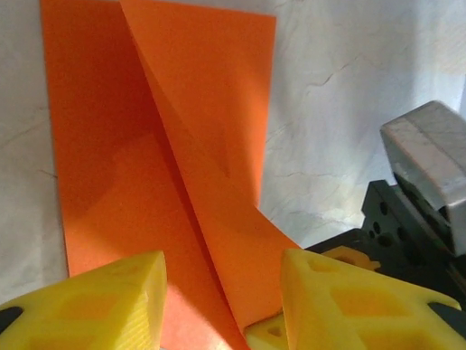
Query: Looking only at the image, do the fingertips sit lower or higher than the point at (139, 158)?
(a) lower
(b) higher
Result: a
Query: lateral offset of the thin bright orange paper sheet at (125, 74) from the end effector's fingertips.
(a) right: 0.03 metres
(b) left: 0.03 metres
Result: b
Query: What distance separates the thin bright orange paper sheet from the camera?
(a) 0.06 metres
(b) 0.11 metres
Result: b
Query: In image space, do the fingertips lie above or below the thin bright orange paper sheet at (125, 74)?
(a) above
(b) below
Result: b
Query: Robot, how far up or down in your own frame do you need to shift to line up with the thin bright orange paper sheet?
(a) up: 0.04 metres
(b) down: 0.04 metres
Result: a
